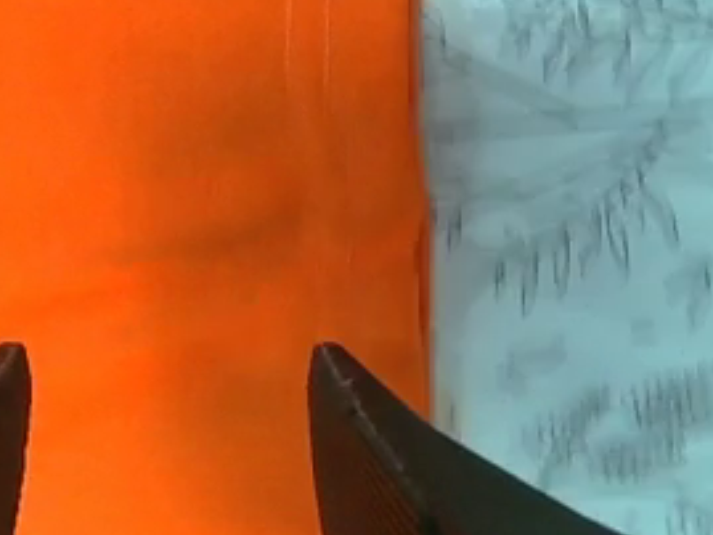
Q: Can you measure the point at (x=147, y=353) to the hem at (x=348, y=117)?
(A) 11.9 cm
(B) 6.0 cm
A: B
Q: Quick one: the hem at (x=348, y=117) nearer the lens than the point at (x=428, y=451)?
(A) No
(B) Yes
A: A
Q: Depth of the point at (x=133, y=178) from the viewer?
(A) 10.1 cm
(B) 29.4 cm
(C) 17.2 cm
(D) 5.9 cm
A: C
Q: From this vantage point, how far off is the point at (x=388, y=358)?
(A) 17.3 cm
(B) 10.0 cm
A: A
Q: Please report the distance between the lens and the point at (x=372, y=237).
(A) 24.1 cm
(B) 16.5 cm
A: B
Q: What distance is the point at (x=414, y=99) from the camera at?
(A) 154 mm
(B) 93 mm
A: A
